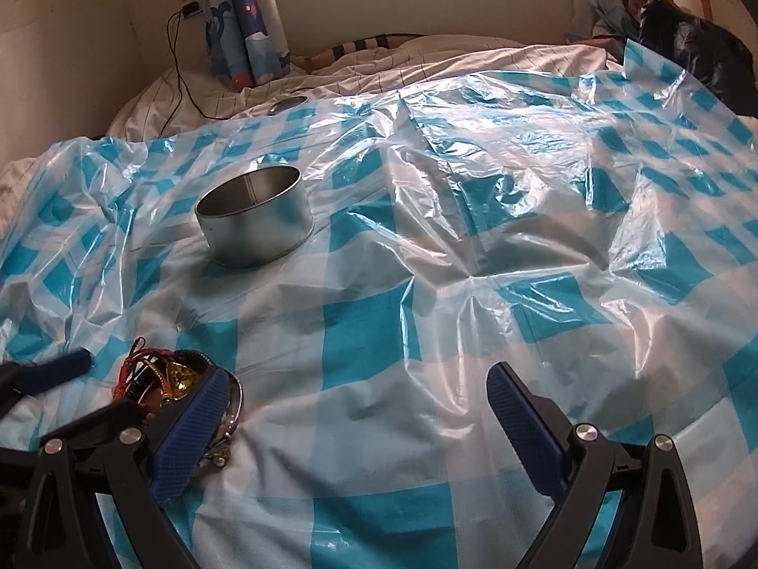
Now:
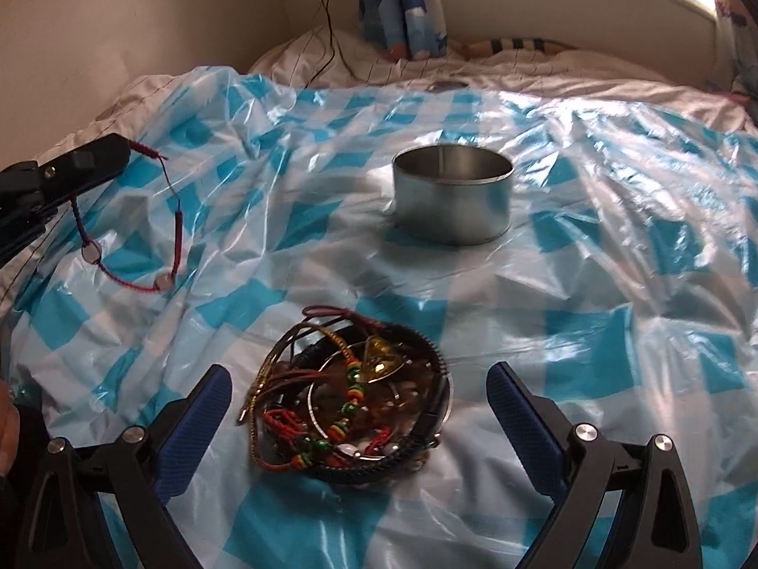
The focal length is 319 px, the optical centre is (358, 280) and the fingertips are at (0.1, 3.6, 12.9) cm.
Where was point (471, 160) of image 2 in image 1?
[268, 181]
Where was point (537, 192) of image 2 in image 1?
[344, 192]
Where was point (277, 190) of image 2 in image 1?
[126, 251]
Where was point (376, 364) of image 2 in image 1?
[178, 384]
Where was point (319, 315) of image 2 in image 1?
[138, 357]
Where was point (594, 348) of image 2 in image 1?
[370, 330]
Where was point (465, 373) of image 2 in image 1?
[254, 378]
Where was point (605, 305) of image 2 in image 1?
[386, 286]
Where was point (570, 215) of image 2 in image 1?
[366, 205]
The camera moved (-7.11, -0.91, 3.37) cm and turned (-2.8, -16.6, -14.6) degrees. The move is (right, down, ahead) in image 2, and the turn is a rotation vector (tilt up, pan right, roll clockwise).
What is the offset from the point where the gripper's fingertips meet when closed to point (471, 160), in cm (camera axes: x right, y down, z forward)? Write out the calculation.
Same point in image 1: (268, 181)
Lens distortion: too large to triangulate
Depth ≈ 25.8 cm
Right of the camera ≈ 10.2 cm
Down from the camera ≈ -10.8 cm
From the fingertips = (right, down, depth) − fingertips = (10.2, -10.8, 25.8) − (0.1, 3.6, 12.9) = (10.1, -14.4, 12.9) cm
Between the fingers? no
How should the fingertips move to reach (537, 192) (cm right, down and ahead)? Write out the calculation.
Same point in image 1: (344, 192)
Lens distortion: too large to triangulate
Depth ≈ 25.1 cm
Right of the camera ≈ 16.5 cm
Down from the camera ≈ -8.1 cm
From the fingertips = (right, down, depth) − fingertips = (16.5, -8.1, 25.1) − (0.1, 3.6, 12.9) = (16.4, -11.7, 12.2) cm
Between the fingers? no
